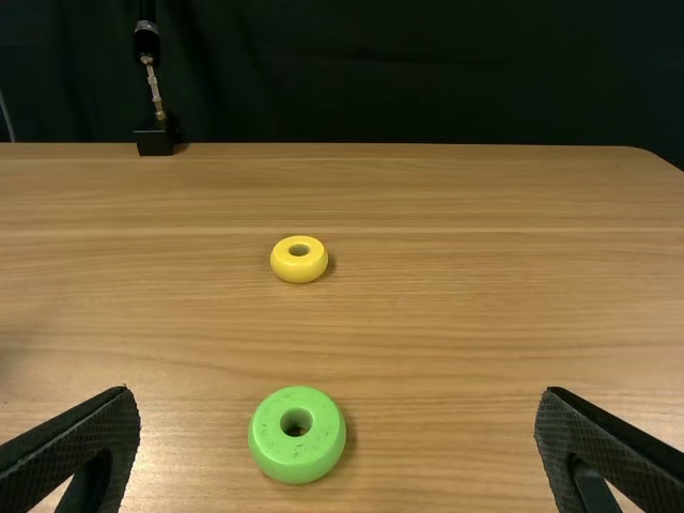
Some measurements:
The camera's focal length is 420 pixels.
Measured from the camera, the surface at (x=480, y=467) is 8.9 in away.
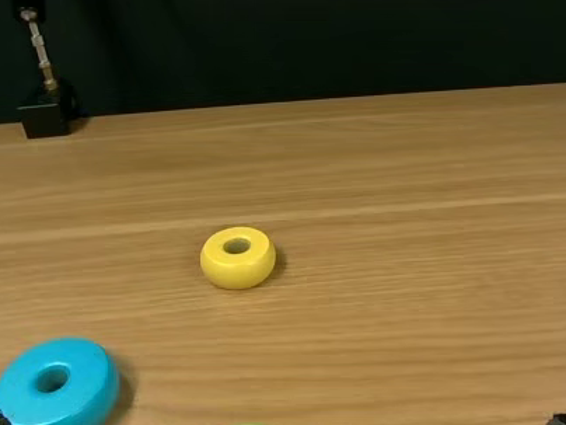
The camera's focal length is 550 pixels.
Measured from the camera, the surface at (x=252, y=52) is 26.9 in away.
